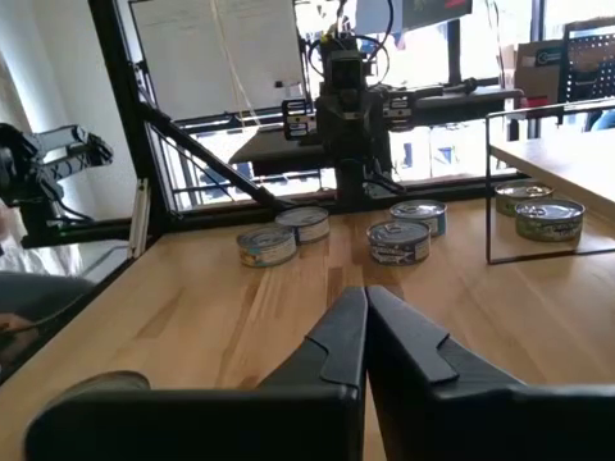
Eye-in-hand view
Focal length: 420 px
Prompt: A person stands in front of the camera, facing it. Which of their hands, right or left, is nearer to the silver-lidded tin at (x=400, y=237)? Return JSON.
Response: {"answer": "left"}

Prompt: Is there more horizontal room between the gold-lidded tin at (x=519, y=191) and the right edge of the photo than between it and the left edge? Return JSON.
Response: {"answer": "no"}

